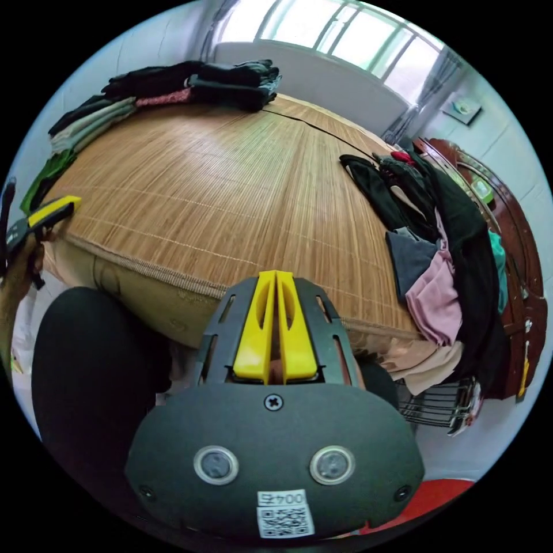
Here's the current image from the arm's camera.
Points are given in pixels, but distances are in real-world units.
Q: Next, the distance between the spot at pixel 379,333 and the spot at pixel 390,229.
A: That's roughly 262mm.
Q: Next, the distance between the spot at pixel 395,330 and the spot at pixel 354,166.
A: That's roughly 431mm.
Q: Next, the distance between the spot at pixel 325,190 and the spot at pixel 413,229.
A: That's roughly 313mm.
